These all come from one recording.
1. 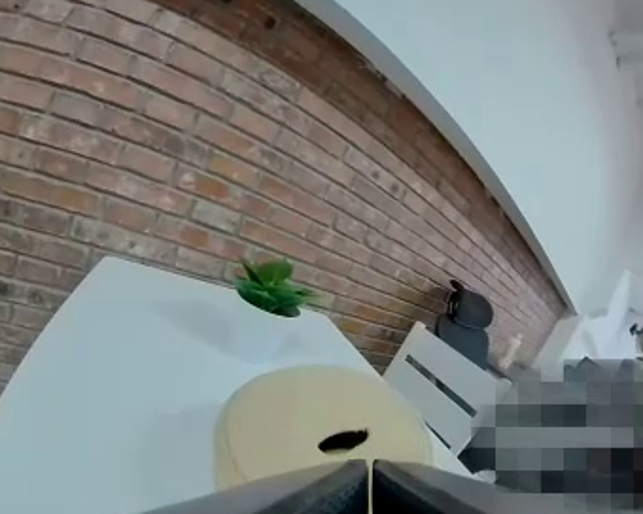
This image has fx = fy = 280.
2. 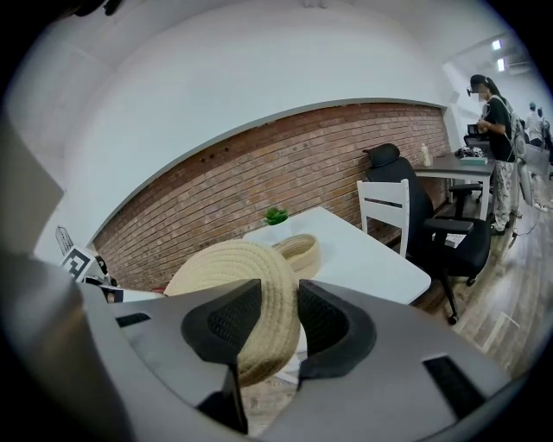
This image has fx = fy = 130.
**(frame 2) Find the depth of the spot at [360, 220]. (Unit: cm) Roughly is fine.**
104

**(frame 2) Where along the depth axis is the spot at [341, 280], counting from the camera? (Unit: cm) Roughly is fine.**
30

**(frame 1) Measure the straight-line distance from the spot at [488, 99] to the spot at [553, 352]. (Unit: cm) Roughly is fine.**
245

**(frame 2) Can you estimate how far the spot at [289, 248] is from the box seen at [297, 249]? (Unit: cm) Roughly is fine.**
3

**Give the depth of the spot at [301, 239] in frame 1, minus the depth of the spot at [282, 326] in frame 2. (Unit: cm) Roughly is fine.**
73

